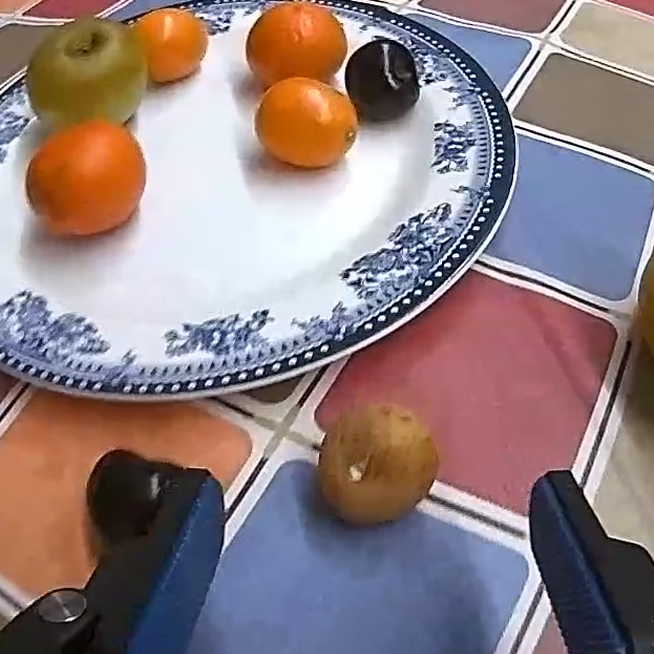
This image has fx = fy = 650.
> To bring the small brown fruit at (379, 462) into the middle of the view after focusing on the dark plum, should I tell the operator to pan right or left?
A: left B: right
B
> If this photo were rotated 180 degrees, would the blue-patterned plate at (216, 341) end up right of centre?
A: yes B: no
A
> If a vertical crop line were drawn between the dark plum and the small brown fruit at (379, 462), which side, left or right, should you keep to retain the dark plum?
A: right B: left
B
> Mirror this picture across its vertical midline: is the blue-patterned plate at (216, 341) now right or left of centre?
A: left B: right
B
